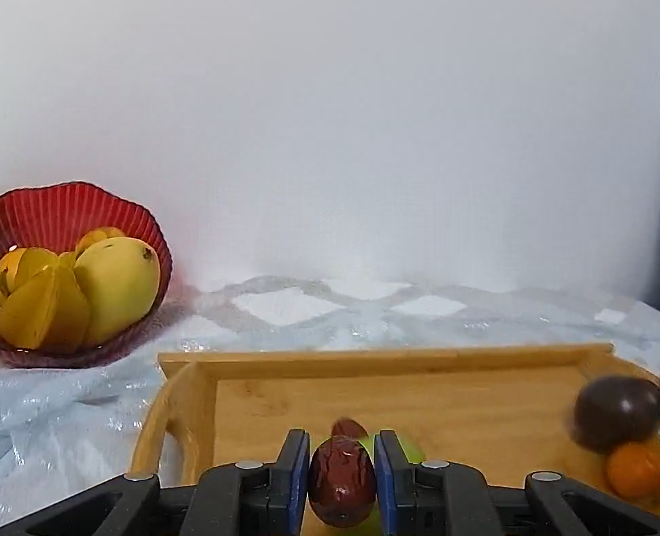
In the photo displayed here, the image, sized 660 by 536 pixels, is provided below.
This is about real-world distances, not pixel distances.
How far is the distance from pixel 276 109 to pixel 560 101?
0.36m

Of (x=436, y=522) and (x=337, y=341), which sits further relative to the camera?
(x=337, y=341)

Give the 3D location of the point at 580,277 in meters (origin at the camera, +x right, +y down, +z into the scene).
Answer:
(0.373, 0.007, 0.693)

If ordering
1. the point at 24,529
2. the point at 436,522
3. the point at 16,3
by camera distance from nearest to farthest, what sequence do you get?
the point at 24,529 < the point at 436,522 < the point at 16,3

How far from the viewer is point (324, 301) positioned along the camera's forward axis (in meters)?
0.55

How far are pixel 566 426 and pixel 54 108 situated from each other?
600 millimetres

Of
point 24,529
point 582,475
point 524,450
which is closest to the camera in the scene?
point 24,529

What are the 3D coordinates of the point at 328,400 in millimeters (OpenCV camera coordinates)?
(-1, 91, 341)

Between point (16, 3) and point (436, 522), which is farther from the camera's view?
point (16, 3)

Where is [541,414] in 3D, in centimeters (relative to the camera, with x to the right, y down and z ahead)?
(15.3, 10.4, 33.4)

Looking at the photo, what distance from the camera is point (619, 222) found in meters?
0.67

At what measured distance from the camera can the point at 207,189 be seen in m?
0.57

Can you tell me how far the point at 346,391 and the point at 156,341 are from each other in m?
0.18

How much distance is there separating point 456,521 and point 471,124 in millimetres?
579

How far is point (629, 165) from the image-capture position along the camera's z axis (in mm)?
636

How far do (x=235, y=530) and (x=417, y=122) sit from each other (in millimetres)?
563

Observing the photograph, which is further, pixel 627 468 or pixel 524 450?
pixel 524 450

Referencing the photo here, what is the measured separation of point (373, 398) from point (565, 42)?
0.52 meters

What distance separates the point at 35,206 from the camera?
18.54 inches

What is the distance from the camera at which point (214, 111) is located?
542 mm

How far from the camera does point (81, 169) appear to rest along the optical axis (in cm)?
53.8

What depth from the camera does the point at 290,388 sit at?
35.2 centimetres

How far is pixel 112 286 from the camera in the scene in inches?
15.24
